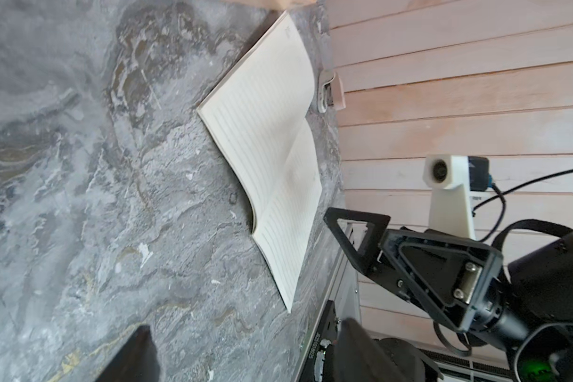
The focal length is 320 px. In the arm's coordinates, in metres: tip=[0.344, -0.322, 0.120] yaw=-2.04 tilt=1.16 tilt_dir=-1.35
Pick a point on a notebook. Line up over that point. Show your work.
Notebook: pixel (253, 109)
Spot straight below the gripper: (54, 291)
Gap right in the picture ≈ 0.160 m
Gap up in the picture ≈ 0.119 m
Picture right, in the arm's axes = (cos(yaw), sin(yaw)) = (cos(-2.04), sin(-2.04)) = (-0.452, -0.892)
Picture up, in the arm's axes = (-sin(yaw), cos(yaw)) = (0.892, -0.452)
Move = gap right × picture right + gap up × picture up = 0.160 × (-0.452, -0.892) + 0.119 × (0.892, -0.452) = (0.034, -0.197) m
New position = tip + move = (0.344, -0.322) + (0.034, -0.197) = (0.378, -0.519) m
Distance to move = √(0.034² + (-0.197)²) = 0.200 m
Lined up to begin with (within 0.02 m)? 0.200 ≥ 0.02, so no
